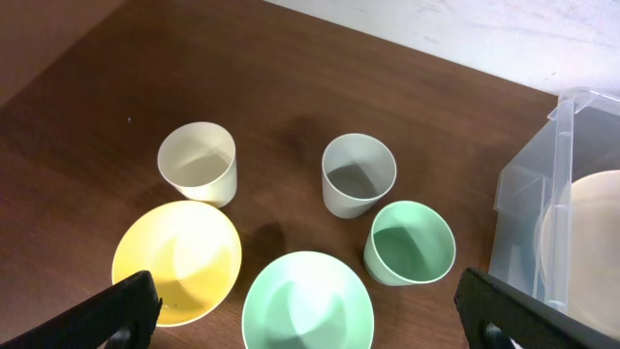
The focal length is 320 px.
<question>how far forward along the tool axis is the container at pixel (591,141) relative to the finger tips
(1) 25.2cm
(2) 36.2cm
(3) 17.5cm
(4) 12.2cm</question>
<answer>(1)</answer>
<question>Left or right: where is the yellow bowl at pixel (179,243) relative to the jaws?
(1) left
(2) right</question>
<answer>(1)</answer>
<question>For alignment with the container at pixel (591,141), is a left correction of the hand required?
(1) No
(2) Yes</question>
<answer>(1)</answer>
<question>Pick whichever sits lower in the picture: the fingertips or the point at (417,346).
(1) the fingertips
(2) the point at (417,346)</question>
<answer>(2)</answer>
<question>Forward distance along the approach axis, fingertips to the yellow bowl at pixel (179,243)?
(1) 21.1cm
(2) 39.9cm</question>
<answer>(1)</answer>
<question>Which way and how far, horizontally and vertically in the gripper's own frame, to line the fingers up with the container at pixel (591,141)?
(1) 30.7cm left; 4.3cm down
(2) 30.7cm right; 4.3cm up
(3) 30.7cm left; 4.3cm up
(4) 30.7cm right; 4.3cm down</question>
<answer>(4)</answer>
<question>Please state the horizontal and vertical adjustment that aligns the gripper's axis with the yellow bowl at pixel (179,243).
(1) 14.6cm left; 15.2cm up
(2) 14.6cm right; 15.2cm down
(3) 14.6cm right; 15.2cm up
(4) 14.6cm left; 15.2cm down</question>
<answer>(4)</answer>
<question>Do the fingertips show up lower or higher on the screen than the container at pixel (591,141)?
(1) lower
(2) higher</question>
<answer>(1)</answer>
